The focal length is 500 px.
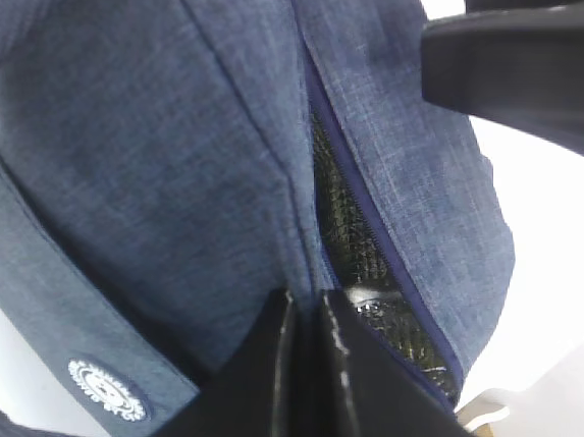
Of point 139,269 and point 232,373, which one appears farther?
point 139,269

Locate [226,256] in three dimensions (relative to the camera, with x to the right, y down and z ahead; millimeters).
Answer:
(-16, 9, 120)

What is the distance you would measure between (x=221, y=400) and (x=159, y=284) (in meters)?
0.066

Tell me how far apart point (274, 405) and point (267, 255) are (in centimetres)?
4.3

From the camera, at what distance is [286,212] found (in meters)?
0.107

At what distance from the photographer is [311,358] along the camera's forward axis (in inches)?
4.17

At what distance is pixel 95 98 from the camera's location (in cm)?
11.5

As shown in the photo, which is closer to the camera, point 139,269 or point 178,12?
point 178,12

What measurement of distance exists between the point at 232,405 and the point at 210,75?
2.45 inches

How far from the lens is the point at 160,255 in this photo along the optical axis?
0.427 feet

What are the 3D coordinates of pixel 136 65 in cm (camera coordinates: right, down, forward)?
(-3.3, -3.3, 10.7)

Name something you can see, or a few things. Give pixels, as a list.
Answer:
- small white round emblem [109, 388]

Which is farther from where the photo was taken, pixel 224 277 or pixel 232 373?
pixel 224 277

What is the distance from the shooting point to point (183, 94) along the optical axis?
10.5 cm

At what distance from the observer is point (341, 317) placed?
0.333 ft

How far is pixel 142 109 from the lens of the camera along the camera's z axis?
11.1 centimetres

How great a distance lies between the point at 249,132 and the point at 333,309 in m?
0.041

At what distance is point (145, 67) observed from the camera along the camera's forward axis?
4.17 inches
